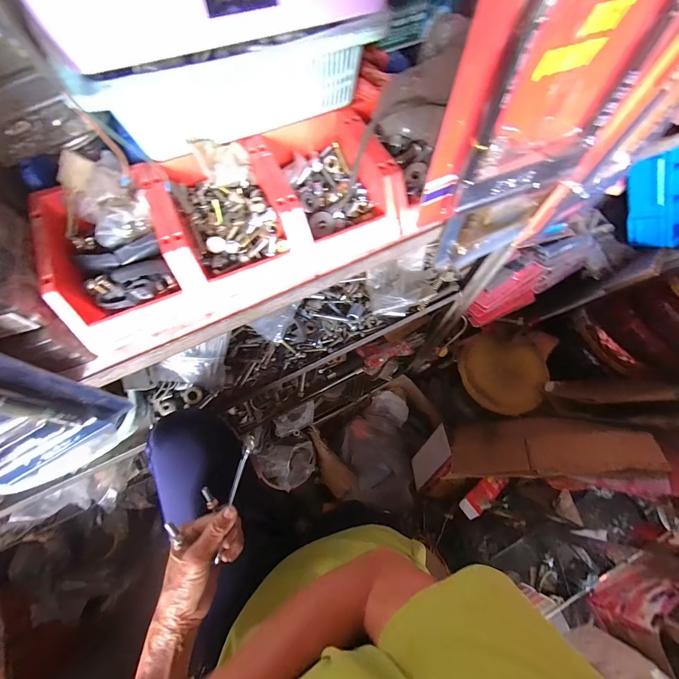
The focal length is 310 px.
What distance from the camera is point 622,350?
3.455 feet

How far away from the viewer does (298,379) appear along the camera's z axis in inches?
32.05

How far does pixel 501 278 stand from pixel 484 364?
1.350 ft

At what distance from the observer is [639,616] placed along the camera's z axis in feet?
1.446

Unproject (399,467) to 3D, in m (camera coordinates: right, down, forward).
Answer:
(0.225, 0.478, 1.143)

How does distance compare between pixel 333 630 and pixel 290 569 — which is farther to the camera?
pixel 290 569

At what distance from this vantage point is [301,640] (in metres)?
0.238

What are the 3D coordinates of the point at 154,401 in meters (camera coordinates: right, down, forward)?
(-0.316, 0.107, 0.524)

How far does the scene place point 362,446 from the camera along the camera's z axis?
3.732 feet

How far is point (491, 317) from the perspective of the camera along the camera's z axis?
0.747m

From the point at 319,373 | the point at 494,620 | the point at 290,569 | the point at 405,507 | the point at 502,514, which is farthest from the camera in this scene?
the point at 405,507

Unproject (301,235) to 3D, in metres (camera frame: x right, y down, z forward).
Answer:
(-0.037, -0.100, 0.294)

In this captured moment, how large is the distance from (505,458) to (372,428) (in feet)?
1.519

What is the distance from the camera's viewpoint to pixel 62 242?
0.276 m

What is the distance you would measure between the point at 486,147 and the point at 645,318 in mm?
1180

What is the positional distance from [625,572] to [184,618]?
2.323ft

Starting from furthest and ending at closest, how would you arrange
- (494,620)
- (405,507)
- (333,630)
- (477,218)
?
1. (405,507)
2. (477,218)
3. (333,630)
4. (494,620)

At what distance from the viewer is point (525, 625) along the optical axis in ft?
0.641

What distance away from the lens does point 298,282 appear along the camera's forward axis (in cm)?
32.9

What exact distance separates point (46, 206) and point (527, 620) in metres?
0.501

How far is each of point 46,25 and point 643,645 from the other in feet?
2.986

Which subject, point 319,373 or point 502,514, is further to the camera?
point 502,514

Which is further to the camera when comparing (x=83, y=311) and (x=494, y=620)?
(x=83, y=311)
